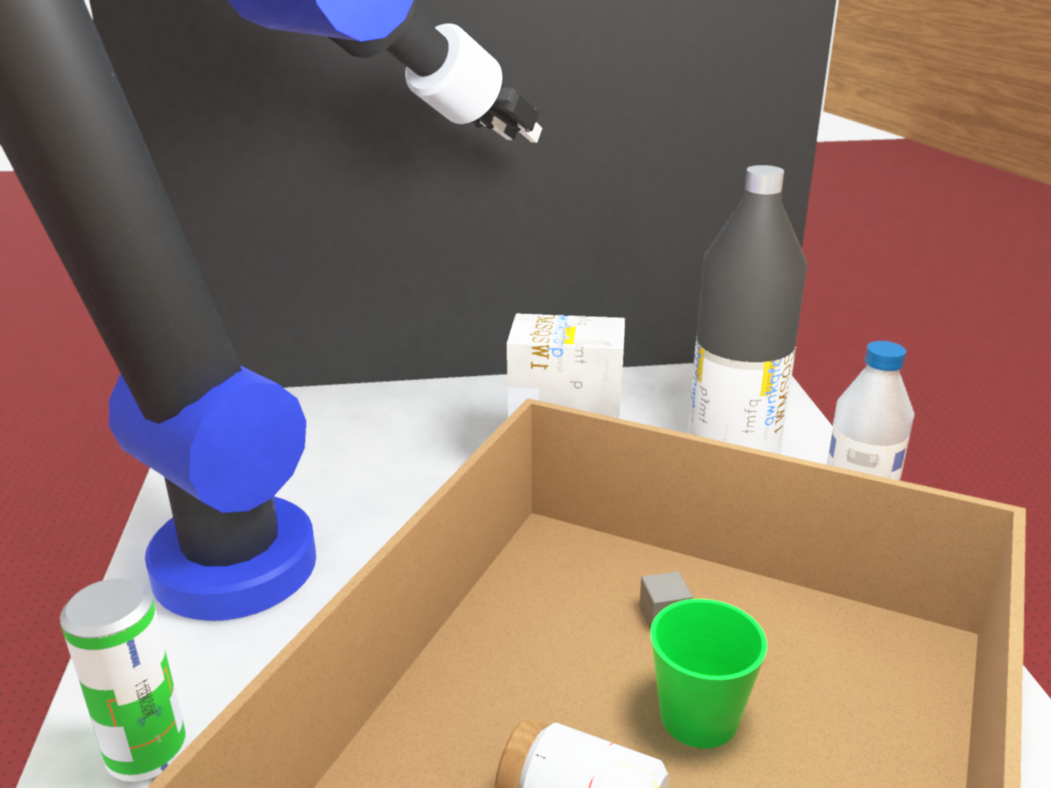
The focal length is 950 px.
Question: Determine whether the bottle near <749, 320> is positioned farther from the camera than point <781, 57>.
Answer: No.

Question: Determine whether the can near <124, 678> is positioned farther from the camera than the cup near <709, 652>.
Answer: No.

Question: Determine whether the block near <661, 594> is positioned farther from the camera than point <840, 235>.
Answer: No.

Question: Determine whether point <819, 248> is positioned farther from the camera than point <642, 686>.
Answer: Yes.

Question: What distance separates point <81, 709> from the camera in cm? Round it.
Answer: Approx. 68 cm.

Question: What is the distance between the camera and point <845, 601> in cm? Round it.
Answer: Approx. 78 cm.

